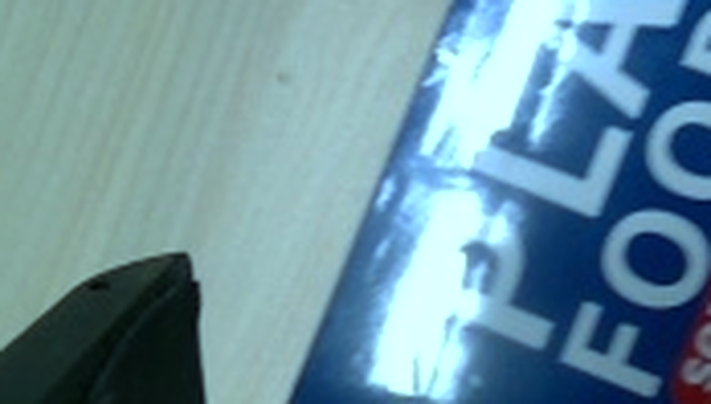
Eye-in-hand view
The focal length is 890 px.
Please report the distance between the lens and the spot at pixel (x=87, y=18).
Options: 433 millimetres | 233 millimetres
233 millimetres
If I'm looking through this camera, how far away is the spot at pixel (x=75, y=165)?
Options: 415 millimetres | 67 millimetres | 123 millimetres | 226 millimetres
226 millimetres
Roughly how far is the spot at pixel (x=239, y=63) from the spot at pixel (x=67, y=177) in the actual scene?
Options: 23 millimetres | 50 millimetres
50 millimetres
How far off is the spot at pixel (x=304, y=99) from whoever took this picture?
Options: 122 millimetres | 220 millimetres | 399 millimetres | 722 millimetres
220 millimetres
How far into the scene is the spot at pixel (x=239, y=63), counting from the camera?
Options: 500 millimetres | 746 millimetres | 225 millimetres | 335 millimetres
225 millimetres
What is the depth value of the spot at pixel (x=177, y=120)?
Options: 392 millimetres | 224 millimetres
224 millimetres
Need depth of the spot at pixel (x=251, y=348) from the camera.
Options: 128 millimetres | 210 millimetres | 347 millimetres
210 millimetres
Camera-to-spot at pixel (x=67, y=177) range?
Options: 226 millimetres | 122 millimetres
226 millimetres
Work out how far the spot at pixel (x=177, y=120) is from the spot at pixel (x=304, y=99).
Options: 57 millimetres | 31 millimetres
31 millimetres
